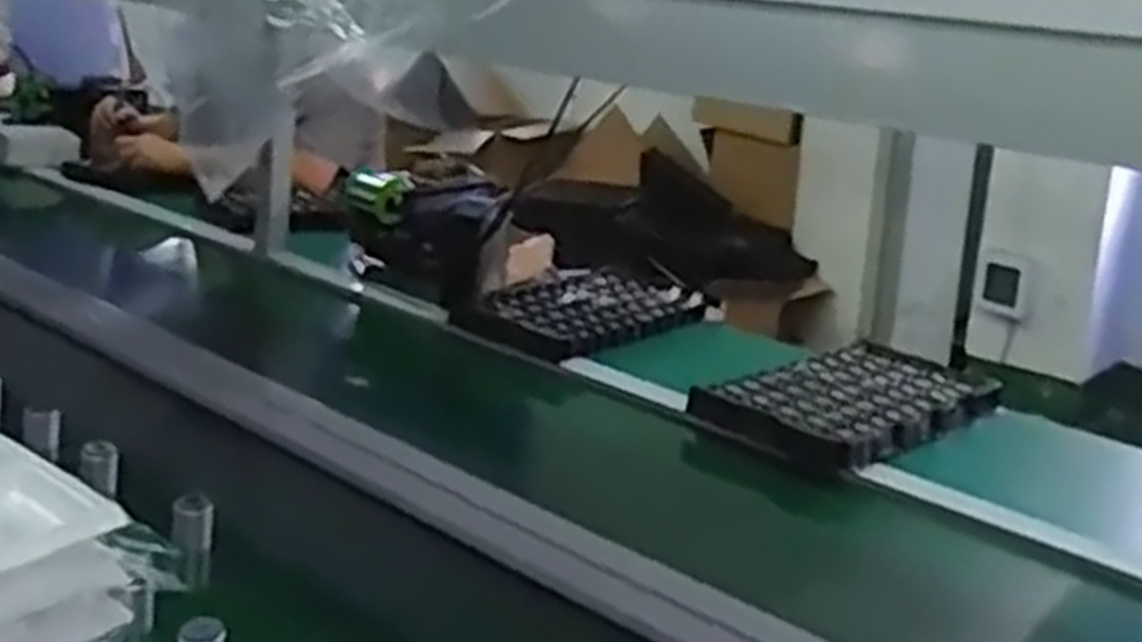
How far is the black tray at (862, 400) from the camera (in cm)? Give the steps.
Opposite edges: (686, 408), (999, 384)
Physical size ≈ 37.1 cm
Size in the image = √((999 − 686)² + (408 − 384)²) = 314 px
Focal length ≈ 1170 px
Distance from the camera = focal length × physical size ÷ size in the image = 1170 × 37.1 ÷ 314 = 138.2 cm
